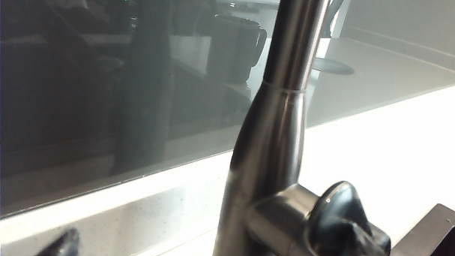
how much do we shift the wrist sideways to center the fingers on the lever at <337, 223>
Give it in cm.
right by 3.7
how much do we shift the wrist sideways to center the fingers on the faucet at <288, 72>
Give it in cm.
right by 3.0
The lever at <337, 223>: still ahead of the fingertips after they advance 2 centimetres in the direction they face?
no
